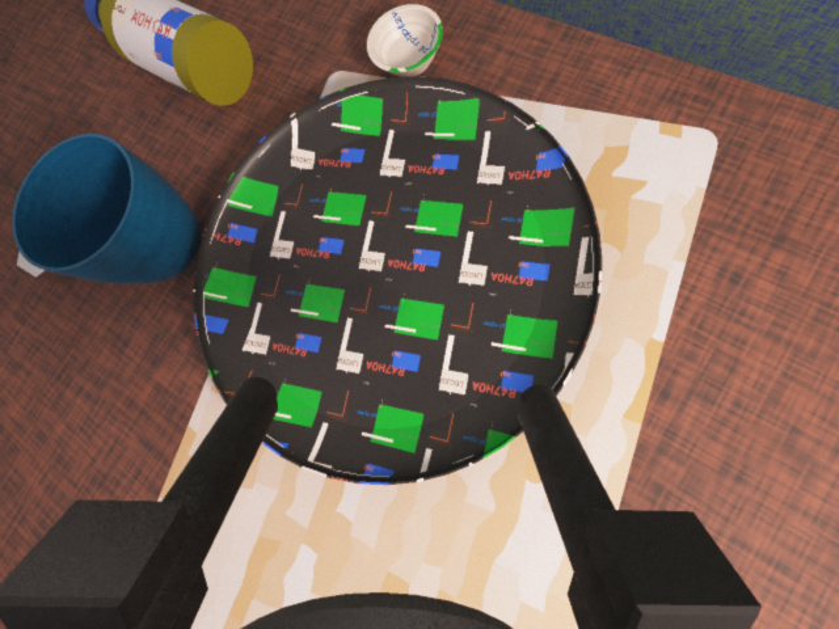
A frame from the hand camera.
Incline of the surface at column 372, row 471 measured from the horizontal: 39 degrees
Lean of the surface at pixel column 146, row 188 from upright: 2 degrees
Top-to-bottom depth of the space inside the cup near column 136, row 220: 6 cm
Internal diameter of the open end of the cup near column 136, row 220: 8 cm
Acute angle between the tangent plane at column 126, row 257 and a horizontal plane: 87 degrees
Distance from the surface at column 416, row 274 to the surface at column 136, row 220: 16 cm
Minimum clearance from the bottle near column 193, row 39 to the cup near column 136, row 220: 6 cm
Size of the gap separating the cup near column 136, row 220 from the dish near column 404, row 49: 15 cm
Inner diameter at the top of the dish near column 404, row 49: 5 cm
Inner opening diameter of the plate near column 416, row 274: 24 cm
